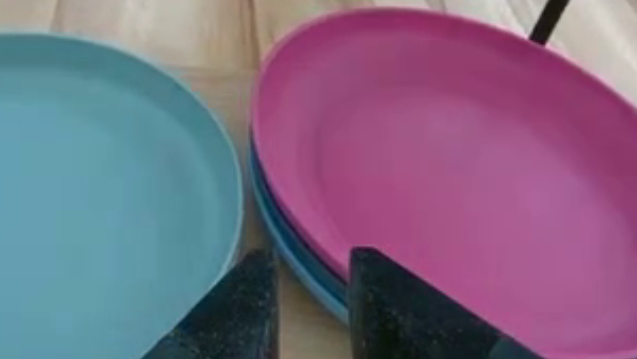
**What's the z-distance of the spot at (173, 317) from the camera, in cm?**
About 24.4 cm.

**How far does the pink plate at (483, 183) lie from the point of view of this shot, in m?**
Somewhere near 0.331 m.

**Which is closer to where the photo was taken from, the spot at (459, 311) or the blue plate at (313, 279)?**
Pretty sure it's the spot at (459, 311).

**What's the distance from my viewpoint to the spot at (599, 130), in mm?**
Maybe 349 mm.

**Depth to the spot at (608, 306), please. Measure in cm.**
Depth: 28.6 cm.

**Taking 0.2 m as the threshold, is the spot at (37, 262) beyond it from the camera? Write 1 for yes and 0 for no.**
1

